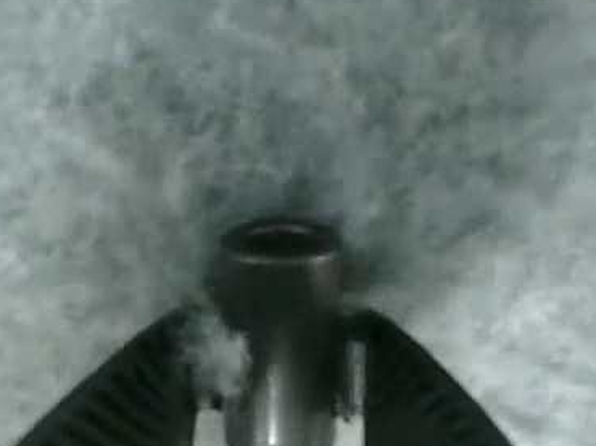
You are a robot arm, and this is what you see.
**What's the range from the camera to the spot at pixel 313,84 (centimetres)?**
I'd estimate 12.9 centimetres.

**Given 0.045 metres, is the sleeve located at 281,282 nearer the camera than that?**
nope

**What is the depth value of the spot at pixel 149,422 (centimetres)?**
9.9 centimetres from the camera.

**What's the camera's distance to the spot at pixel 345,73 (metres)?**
Looks like 0.129 metres.

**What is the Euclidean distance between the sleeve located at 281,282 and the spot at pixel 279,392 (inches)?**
That's roughly 0.7 inches.

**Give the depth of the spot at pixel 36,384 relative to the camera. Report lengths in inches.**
I'd say 5.8 inches.

